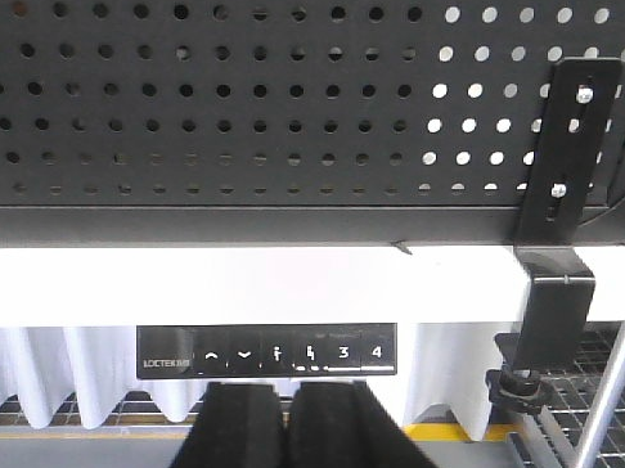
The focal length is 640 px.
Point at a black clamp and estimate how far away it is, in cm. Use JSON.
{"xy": [585, 82], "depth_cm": 28.8}
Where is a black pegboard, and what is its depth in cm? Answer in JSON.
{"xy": [259, 89], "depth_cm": 29.4}
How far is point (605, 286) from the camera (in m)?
0.32
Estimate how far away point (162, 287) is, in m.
0.31
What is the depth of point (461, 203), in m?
0.32
